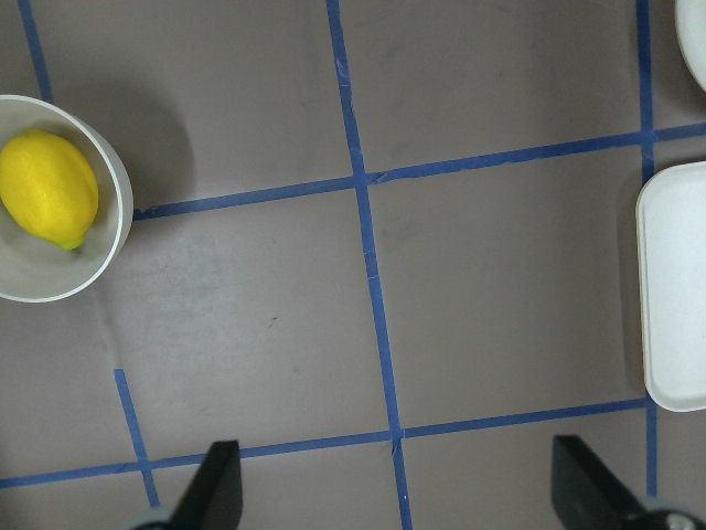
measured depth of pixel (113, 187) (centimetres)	43.4
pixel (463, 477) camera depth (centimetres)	49.3
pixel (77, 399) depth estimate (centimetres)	48.3
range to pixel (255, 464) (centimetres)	49.4
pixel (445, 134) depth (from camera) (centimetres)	42.0
